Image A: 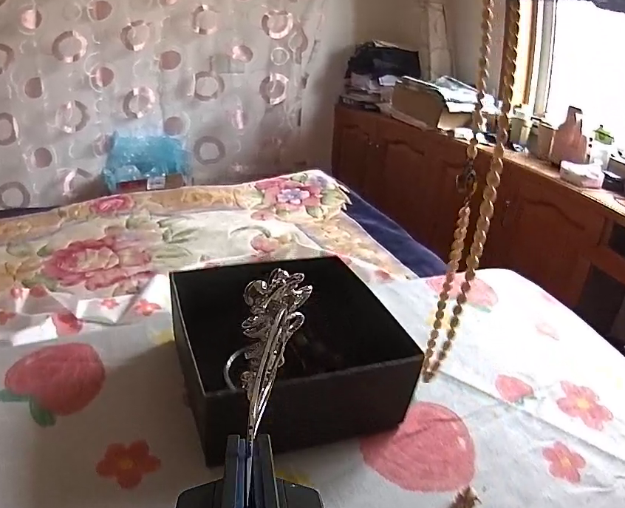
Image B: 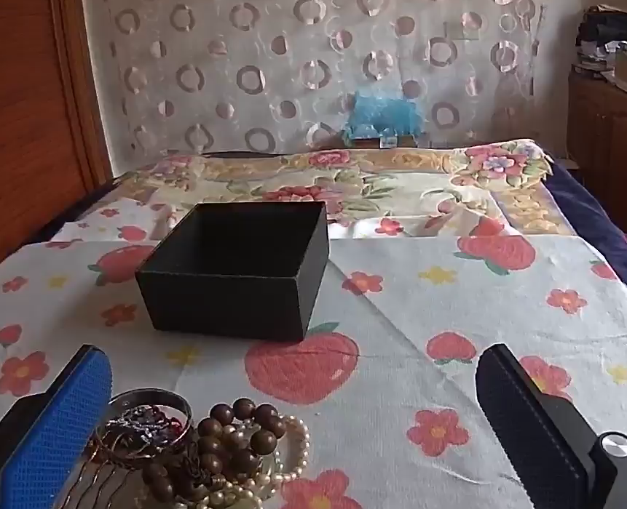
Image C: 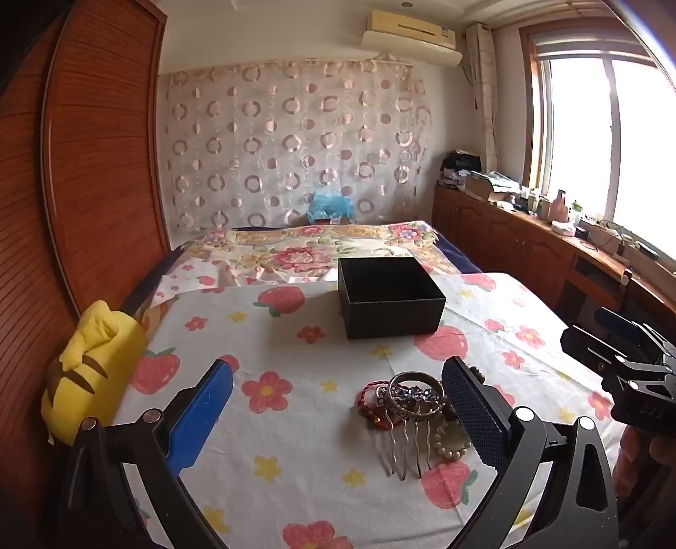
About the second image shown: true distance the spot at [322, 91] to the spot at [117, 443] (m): 2.078
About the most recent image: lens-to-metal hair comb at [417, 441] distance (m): 0.204
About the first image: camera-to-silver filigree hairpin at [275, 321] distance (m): 0.135
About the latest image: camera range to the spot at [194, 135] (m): 1.614
